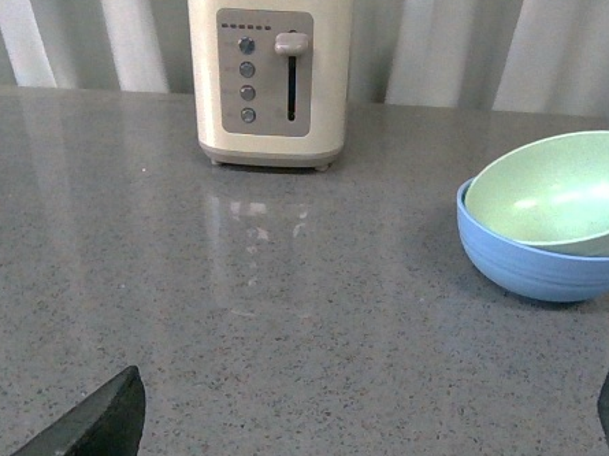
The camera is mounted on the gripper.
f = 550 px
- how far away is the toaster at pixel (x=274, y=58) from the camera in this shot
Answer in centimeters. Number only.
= 50.1
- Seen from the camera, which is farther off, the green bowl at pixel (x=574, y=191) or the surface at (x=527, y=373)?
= green bowl at pixel (x=574, y=191)
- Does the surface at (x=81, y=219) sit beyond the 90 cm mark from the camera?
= No.
